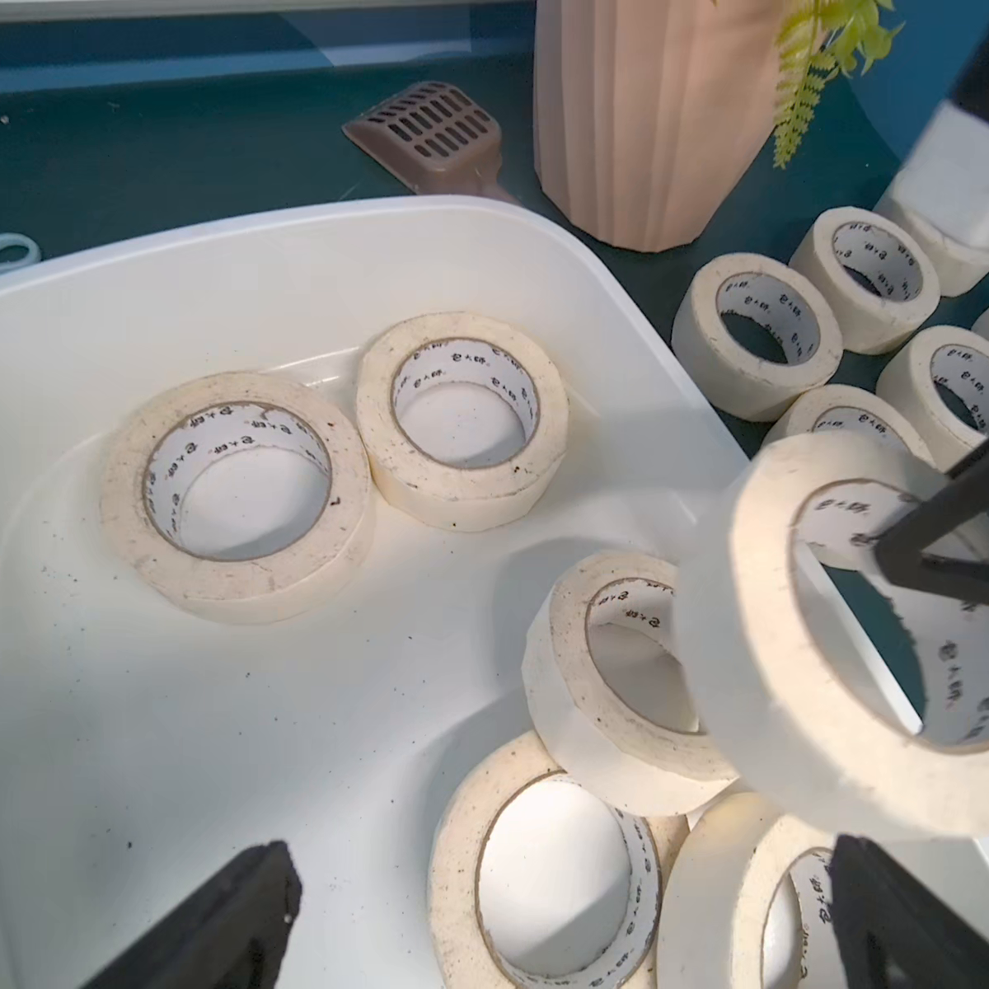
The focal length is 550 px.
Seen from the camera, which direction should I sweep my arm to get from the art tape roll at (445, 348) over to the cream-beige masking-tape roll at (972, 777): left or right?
right
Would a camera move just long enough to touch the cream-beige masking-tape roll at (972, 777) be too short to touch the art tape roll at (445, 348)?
yes
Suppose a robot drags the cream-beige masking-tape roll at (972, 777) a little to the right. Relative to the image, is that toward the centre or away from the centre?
away from the centre
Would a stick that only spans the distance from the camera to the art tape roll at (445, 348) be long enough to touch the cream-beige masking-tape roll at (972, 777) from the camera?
yes
